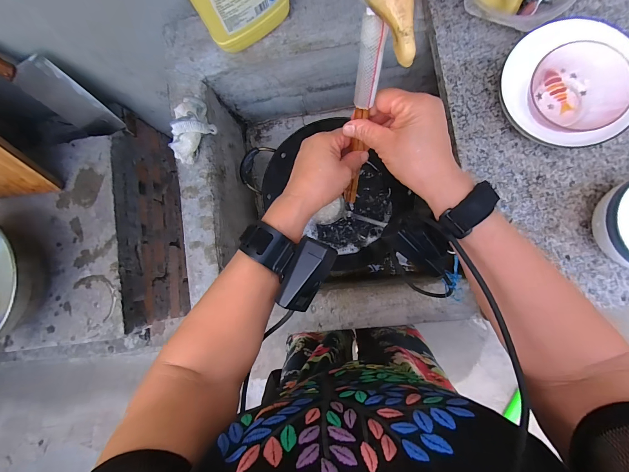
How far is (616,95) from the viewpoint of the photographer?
0.399 m

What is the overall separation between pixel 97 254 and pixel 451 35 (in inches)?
32.52

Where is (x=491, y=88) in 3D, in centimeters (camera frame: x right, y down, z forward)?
(27.2, -22.8, 46.1)

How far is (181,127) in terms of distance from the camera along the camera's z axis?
0.515 m

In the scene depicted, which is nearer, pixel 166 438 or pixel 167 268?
pixel 166 438

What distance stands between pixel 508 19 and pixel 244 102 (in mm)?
491

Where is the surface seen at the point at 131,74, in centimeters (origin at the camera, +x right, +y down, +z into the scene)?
(-43.6, -38.4, 71.1)

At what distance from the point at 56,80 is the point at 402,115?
763 millimetres

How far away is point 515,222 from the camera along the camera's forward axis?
44.3 centimetres

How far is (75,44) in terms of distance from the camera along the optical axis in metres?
0.619

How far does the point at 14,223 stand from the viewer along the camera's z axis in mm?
728

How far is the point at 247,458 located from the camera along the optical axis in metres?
0.182

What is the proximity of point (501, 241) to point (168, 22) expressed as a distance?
0.697 metres

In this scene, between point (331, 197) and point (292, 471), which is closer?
point (292, 471)

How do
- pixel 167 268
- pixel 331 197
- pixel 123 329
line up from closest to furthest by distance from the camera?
pixel 331 197 → pixel 123 329 → pixel 167 268

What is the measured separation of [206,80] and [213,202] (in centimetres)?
23.6

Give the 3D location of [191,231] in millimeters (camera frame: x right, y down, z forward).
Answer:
(-219, -9, 535)

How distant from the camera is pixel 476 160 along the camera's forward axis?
17.96 inches

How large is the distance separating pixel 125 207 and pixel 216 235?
36.1 centimetres

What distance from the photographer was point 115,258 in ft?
2.227

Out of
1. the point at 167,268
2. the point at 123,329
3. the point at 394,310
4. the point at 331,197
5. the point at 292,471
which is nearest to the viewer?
the point at 292,471

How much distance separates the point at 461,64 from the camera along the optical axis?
47.0 centimetres

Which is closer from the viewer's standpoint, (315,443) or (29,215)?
(315,443)
